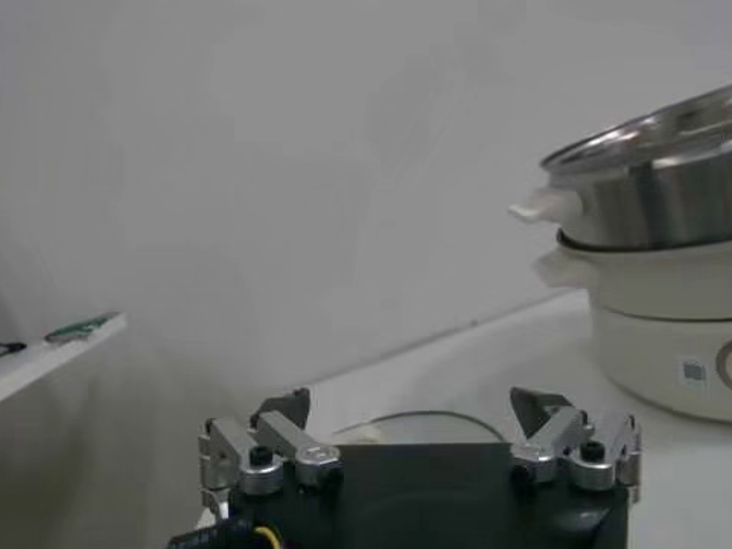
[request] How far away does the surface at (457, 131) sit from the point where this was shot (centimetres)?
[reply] 69.6 cm
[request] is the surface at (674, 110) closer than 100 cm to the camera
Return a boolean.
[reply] True
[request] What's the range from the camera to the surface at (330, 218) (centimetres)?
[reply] 73.2 cm
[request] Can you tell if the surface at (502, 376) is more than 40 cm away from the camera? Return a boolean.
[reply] True
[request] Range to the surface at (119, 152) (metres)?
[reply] 0.734 m
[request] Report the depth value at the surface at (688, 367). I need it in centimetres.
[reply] 34.7 cm
